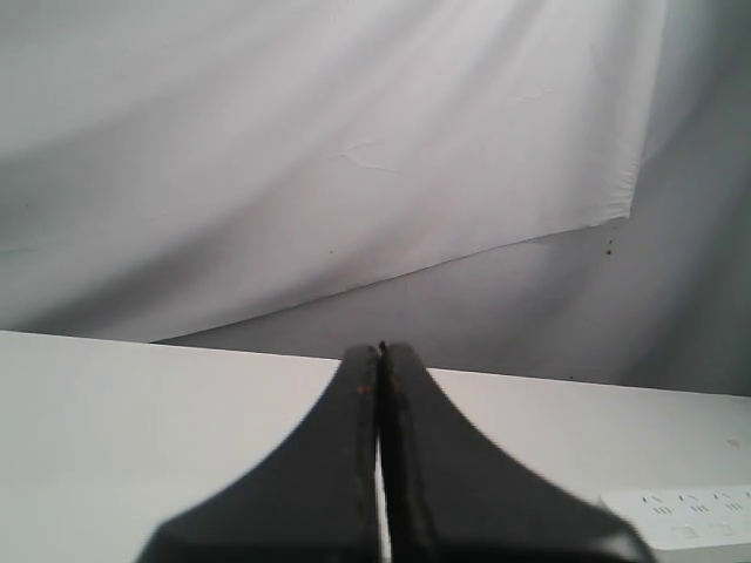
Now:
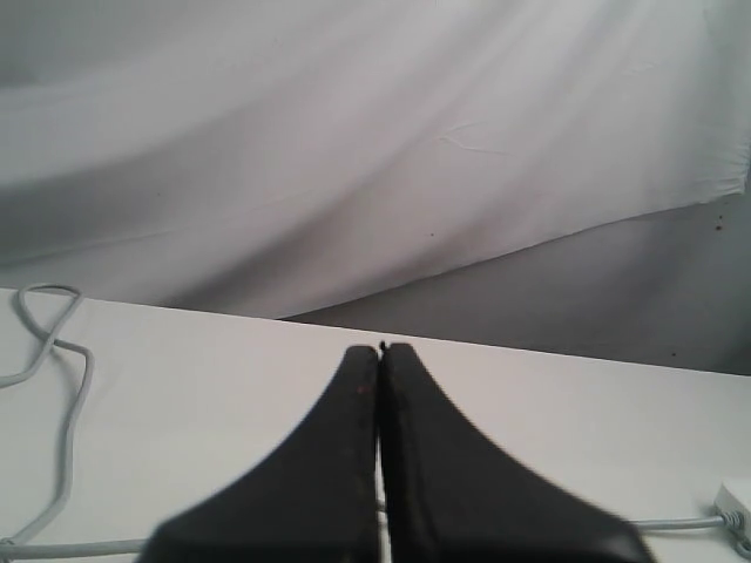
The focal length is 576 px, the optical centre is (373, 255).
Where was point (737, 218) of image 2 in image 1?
[621, 241]
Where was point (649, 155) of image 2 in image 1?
[542, 179]
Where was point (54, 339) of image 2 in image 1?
out of view
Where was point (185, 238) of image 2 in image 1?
[54, 253]
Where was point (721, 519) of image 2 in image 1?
hidden
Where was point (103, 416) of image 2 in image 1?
out of view
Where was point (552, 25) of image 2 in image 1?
[451, 47]
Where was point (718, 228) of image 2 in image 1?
[609, 252]
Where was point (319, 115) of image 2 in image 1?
[211, 124]
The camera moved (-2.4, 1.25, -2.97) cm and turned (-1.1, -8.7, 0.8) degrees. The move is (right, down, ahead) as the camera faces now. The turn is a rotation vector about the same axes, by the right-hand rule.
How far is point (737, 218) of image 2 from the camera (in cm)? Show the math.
In image 1: (621, 241)
Lens distortion: small
With the camera's turn undone = (621, 241) rotated by (1.1, 8.7, -0.8) degrees = (733, 224)
Shift in y = 224 - 218 = 6 px, too small to triangulate
Depth ≈ 101.7 cm
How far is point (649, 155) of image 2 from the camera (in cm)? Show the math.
In image 1: (542, 179)
Lens distortion: small
With the camera's turn undone = (542, 179) rotated by (1.1, 8.7, -0.8) degrees = (642, 160)
Shift in x = 642 - 649 = -7 px, too small to triangulate
Depth ≈ 97.2 cm
